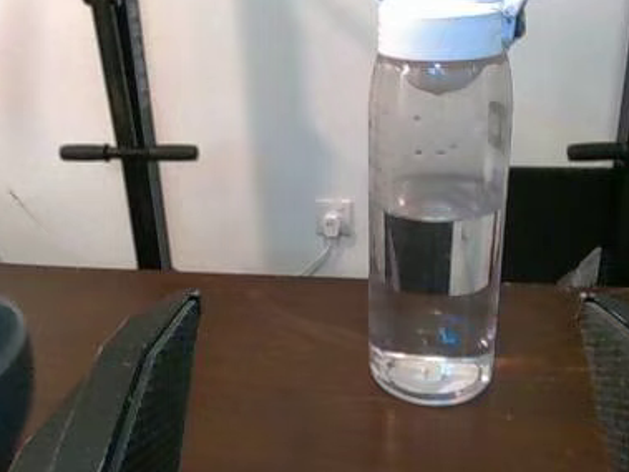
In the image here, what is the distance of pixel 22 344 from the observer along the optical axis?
26.5cm

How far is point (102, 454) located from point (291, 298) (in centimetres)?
43.0

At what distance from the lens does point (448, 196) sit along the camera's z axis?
32.4 cm

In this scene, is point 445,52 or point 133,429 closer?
point 133,429

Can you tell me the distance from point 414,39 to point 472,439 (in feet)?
0.683

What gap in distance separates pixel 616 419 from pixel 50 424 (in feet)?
0.247

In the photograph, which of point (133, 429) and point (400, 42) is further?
point (400, 42)

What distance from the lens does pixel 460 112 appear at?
0.310 metres

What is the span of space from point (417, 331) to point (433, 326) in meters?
0.010

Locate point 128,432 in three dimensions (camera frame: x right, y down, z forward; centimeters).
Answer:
(-2.0, 2.2, 7.4)

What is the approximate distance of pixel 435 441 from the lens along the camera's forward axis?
1.176 feet

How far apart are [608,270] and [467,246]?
0.947 metres

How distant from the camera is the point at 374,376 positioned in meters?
0.408

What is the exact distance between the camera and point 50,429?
0.248 feet

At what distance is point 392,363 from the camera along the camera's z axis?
1.256 feet

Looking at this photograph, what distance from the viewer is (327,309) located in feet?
1.579

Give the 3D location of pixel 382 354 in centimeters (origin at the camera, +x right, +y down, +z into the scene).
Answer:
(3.9, 6.8, 38.8)

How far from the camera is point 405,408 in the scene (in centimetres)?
38.4

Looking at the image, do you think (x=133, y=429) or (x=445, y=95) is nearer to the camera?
(x=133, y=429)

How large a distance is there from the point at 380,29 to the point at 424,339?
163 millimetres

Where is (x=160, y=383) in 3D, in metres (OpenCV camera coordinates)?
(-0.019, 0.019, 0.085)
